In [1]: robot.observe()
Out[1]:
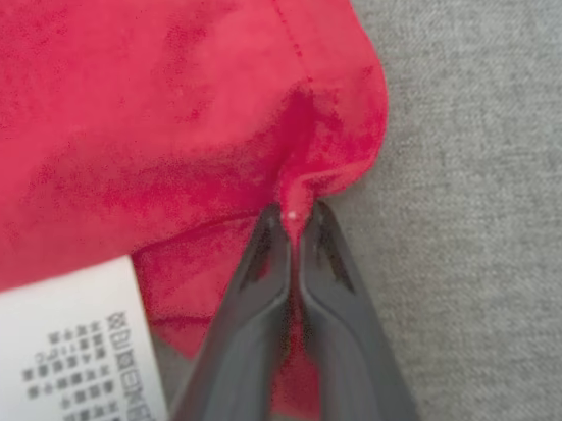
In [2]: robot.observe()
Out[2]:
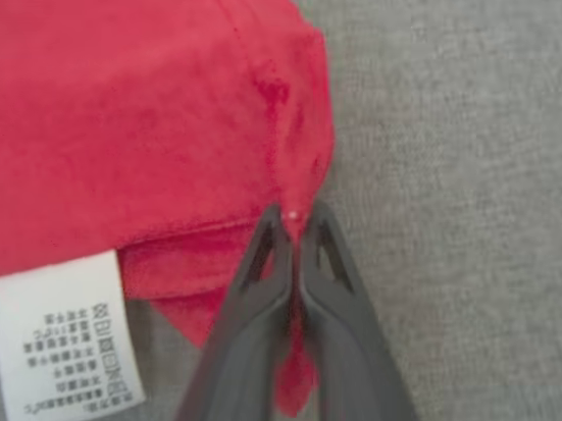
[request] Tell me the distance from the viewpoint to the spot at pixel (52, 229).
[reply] 112 millimeters
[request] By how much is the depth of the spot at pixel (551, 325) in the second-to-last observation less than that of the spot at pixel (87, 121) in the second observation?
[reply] 25 millimeters
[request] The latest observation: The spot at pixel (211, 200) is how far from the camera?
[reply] 111 millimeters
